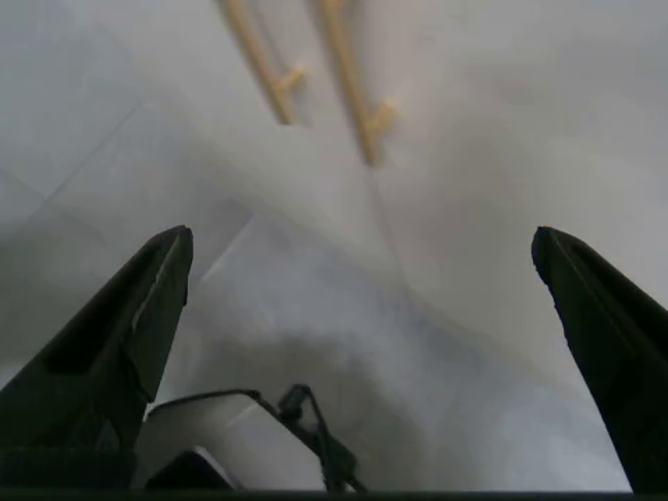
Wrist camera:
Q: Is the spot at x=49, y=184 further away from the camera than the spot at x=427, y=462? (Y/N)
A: N.
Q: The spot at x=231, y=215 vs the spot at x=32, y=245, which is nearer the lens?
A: The spot at x=32, y=245.
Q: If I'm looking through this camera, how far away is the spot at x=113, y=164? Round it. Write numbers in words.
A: Sixty-seven centimetres.
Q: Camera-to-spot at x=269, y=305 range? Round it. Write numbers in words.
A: Ninety-one centimetres.
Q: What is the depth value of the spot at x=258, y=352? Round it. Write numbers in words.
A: Eighty-eight centimetres.
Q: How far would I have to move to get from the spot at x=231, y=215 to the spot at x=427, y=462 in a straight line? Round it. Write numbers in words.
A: Fifty-seven centimetres.
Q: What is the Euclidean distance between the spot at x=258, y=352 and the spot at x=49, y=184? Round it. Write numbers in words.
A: Forty-six centimetres.
